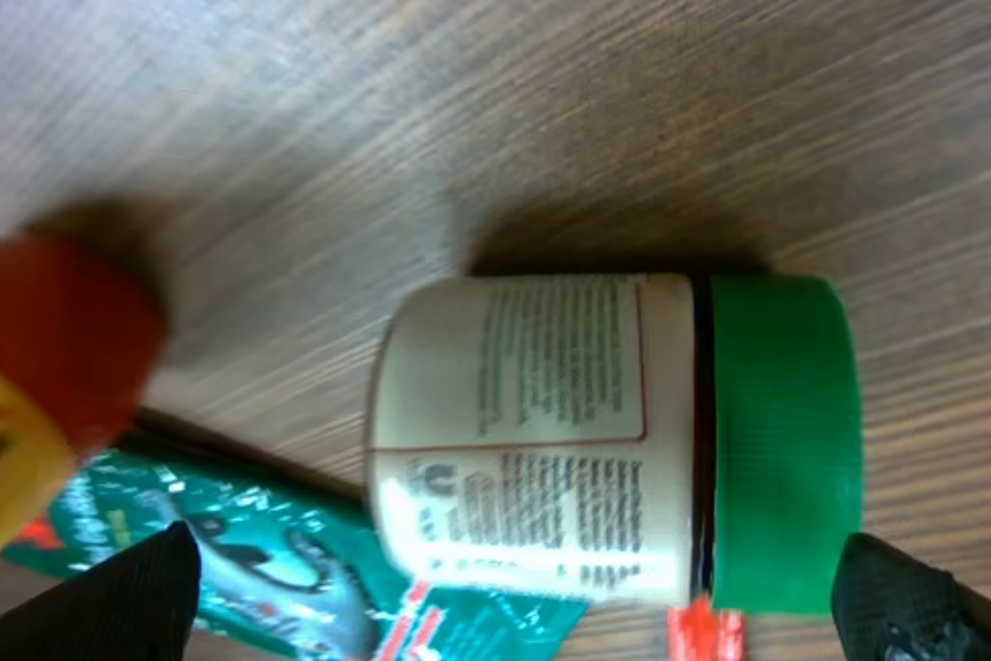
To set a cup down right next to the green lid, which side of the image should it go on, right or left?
Right.

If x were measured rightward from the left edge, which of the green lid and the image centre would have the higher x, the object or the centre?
The object.

